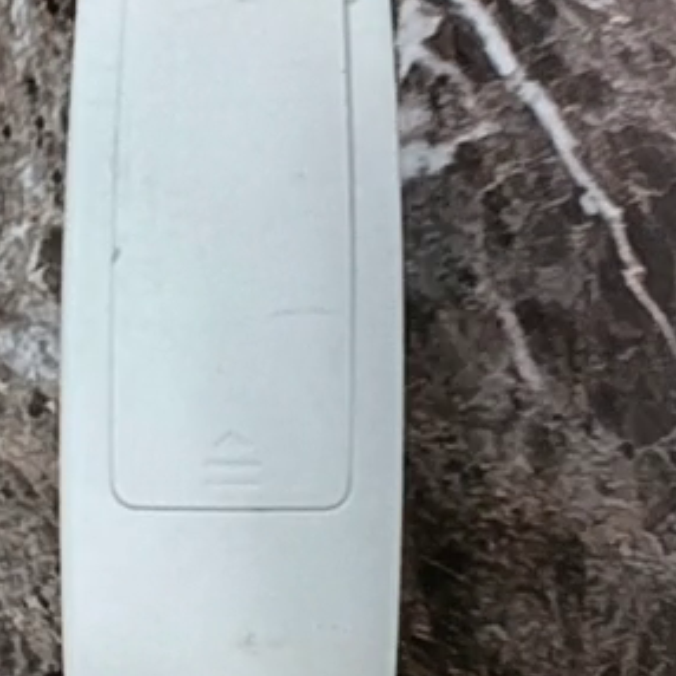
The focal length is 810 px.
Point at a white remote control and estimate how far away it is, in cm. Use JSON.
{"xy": [232, 263], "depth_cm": 8.1}
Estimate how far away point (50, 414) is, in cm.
13.7
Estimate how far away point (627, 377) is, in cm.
14.9
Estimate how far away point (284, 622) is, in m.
0.077
